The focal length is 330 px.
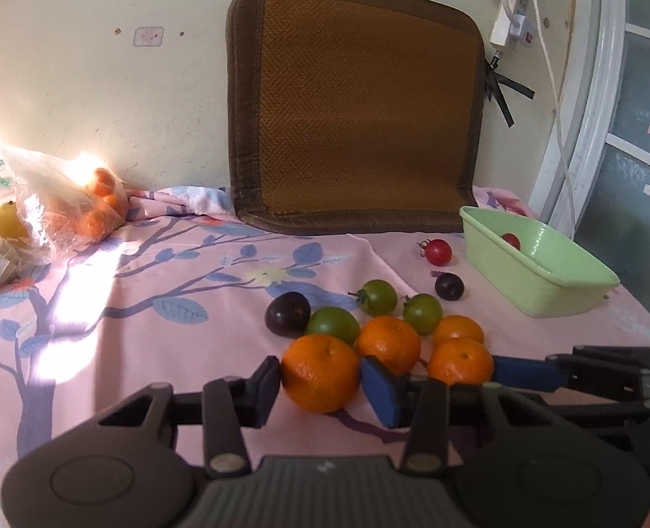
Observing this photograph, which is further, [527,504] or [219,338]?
[219,338]

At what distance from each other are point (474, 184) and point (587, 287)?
354 millimetres

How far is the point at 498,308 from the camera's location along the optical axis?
0.883ft

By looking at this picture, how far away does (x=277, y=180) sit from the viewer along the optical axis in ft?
1.306

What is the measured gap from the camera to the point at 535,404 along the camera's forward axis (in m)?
0.070

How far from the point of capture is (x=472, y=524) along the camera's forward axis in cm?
3.6

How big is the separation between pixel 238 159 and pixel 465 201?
0.358 meters

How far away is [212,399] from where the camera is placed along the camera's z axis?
0.088 metres

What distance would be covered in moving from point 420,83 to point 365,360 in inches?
15.68

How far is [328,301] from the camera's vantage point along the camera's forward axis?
0.788 ft

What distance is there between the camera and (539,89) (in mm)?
489

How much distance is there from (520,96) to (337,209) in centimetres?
43.5

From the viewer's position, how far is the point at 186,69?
0.301m

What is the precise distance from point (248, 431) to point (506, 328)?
217mm

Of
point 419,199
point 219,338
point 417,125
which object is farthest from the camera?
point 419,199

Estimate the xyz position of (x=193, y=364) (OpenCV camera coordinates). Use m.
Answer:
(-0.073, 0.055, 0.168)

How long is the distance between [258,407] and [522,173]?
0.691 meters

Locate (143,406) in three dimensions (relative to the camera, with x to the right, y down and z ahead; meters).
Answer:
(-0.052, 0.039, 0.077)

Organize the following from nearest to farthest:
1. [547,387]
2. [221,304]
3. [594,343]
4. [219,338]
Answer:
[547,387], [219,338], [221,304], [594,343]

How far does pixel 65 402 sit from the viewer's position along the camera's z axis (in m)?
0.121

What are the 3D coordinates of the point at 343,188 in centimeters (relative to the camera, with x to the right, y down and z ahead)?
(2.5, -9.8, 42.8)

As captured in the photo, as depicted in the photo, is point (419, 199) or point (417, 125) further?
point (419, 199)

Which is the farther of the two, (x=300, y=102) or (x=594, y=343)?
(x=300, y=102)
